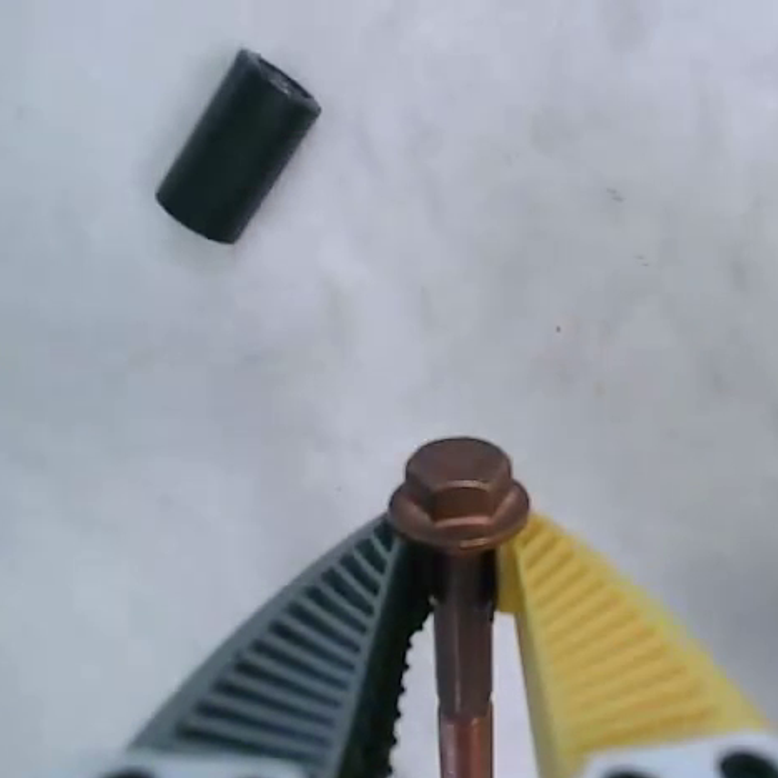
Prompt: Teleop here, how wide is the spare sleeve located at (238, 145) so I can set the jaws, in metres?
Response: 0.021 metres

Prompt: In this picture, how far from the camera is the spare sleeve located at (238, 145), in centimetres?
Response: 16.6 centimetres

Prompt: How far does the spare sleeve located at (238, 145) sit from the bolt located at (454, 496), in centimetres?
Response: 10.2 centimetres

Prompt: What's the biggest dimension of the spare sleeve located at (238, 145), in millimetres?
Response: 41 millimetres

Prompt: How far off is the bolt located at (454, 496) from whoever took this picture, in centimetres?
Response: 11.5 centimetres

